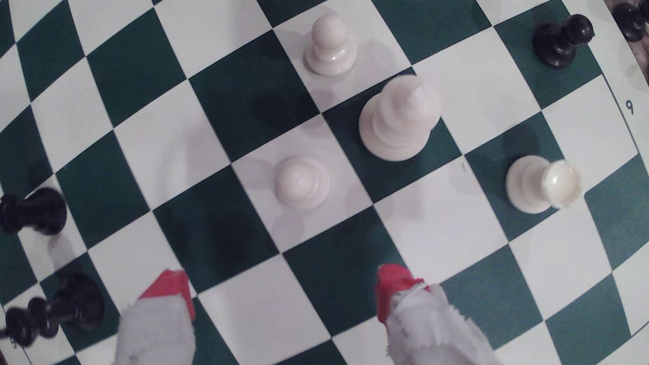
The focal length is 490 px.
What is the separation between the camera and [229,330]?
173 mm

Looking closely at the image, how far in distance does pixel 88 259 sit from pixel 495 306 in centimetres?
16.2

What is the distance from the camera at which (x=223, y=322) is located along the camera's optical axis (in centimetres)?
17.3

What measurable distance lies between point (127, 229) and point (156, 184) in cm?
2.3

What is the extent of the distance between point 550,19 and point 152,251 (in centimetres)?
18.2

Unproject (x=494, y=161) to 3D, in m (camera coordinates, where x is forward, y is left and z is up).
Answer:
(0.167, -0.061, 0.008)

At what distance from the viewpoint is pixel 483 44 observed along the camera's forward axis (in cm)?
16.7

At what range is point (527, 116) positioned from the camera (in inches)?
6.53

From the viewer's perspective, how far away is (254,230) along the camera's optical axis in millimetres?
172

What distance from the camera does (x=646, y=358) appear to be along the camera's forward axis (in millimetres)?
162

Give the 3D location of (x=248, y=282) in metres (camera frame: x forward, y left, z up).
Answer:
(0.172, 0.028, -0.036)

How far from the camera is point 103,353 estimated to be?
0.17 meters

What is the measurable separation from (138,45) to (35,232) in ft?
0.31

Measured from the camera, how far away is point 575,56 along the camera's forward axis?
0.539 ft

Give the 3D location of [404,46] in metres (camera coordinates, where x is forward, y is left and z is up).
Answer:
(0.168, -0.029, 0.049)

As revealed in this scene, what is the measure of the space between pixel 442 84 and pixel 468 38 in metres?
0.02

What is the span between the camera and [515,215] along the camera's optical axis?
16.6 centimetres
